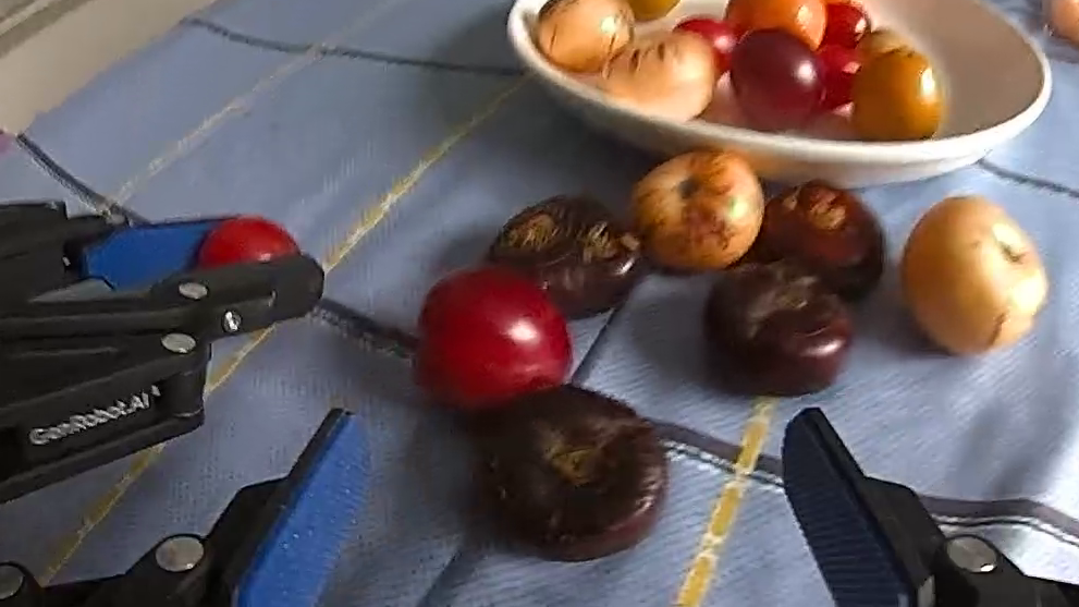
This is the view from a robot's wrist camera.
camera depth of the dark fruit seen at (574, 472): 5.6 inches
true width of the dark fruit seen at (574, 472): 1.7 inches
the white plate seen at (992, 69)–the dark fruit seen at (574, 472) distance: 10.9 inches
